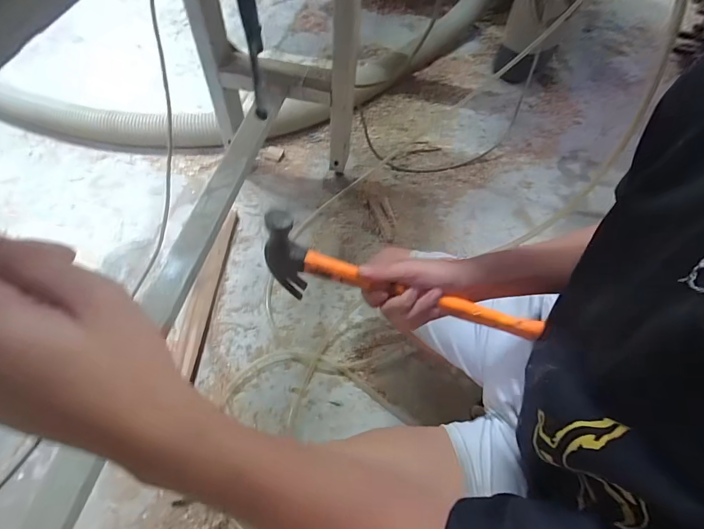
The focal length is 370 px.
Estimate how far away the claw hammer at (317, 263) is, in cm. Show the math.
Opposite edges: (263, 219), (538, 337)
Real size across the line of sight ~ 34.0 cm
Size in pixels = sqrt((538 - 263)**2 + (337 - 219)**2) = 299 px
Distance = focal length * real size / size in pixels = 370 * 34.0 / 299 = 42.1 cm
